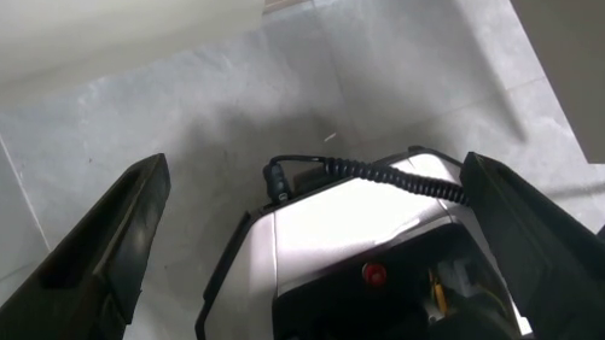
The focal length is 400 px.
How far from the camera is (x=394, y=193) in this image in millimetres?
465

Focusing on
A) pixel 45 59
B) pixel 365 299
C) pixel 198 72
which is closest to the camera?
pixel 45 59

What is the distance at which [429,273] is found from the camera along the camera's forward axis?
0.503 metres

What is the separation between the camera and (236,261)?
0.451 metres

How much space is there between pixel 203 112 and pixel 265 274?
315 millimetres

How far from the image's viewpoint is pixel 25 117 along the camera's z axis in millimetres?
589

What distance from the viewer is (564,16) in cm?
55.6

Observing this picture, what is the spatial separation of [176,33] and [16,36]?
0.178m

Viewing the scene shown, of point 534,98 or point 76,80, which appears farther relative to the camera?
point 534,98

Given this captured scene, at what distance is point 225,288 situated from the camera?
452 mm

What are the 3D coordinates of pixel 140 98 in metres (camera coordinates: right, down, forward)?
(-0.257, -0.114, 0.622)

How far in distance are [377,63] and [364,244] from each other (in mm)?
367

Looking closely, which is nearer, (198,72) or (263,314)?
(263,314)

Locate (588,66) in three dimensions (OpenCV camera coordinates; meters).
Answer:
(0.399, -0.144, 0.564)

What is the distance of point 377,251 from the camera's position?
472 mm

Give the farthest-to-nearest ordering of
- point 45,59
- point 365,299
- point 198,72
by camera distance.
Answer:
point 198,72
point 365,299
point 45,59

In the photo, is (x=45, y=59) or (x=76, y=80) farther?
(x=76, y=80)

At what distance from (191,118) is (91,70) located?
191 mm

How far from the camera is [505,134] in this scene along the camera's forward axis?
775 millimetres

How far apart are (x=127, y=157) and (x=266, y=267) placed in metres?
0.326

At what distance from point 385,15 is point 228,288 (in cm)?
52.9

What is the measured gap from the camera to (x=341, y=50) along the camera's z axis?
688mm

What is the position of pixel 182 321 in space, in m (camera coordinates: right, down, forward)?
(-0.210, 0.266, 0.675)
